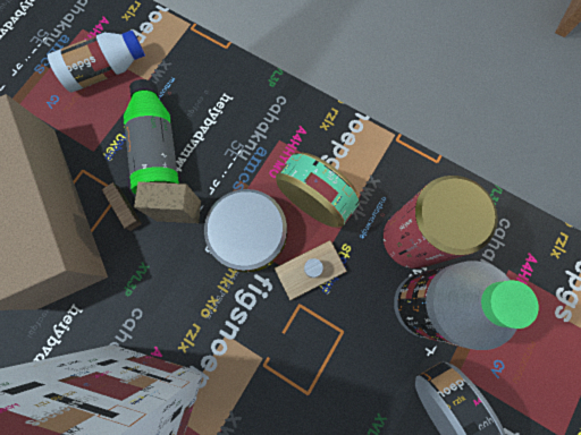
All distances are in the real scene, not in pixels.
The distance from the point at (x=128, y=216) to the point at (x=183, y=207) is 3 in.
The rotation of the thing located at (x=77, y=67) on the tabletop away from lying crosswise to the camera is 25°.
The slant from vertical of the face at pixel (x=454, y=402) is 58°.
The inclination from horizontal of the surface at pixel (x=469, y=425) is 7°.
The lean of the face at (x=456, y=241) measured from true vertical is 89°.
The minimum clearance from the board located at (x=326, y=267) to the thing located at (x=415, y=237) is 2 in.
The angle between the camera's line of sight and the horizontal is 77°.
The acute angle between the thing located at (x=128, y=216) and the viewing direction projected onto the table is 33°.
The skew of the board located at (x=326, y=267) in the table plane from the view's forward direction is 64°.
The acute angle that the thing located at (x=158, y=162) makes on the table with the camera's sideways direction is 79°.
